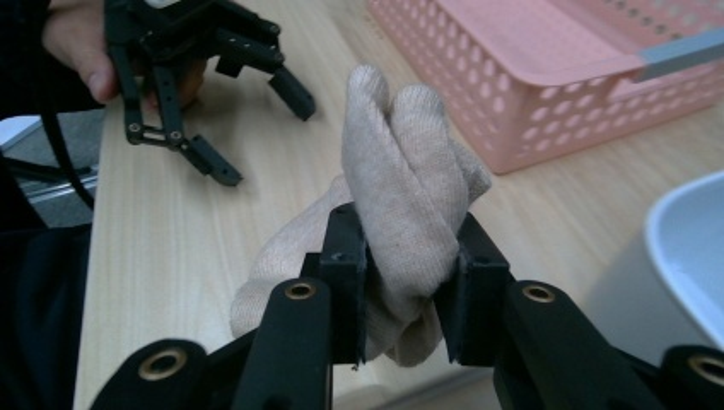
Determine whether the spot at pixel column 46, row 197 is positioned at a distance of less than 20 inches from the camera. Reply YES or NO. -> NO
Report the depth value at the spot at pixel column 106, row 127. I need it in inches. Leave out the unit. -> 12.6
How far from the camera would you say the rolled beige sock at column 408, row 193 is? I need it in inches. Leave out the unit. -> 3.0
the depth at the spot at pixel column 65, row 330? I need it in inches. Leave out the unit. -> 10.1
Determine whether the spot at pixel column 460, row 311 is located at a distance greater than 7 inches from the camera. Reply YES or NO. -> NO
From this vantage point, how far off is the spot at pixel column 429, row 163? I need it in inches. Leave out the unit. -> 3.1
